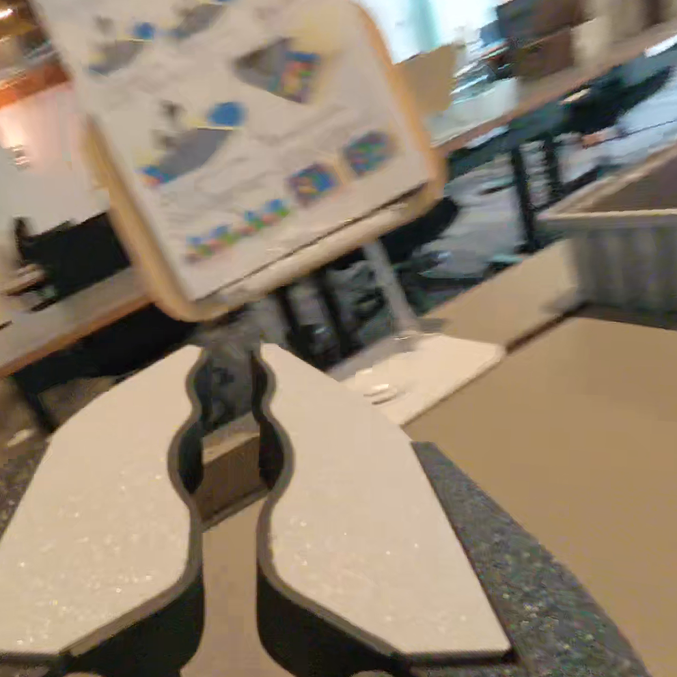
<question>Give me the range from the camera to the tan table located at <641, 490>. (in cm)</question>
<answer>Estimated at 39.3 cm.</answer>
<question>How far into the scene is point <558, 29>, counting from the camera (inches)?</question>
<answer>The camera is 107.9 in from point <558, 29>.</answer>
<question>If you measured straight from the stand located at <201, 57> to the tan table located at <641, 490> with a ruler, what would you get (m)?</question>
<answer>Around 0.531 m.</answer>
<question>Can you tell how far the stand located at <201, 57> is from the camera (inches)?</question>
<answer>Around 22.2 in.</answer>
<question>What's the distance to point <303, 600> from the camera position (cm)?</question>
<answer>6.5 cm or so.</answer>
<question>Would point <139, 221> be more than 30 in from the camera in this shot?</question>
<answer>no</answer>
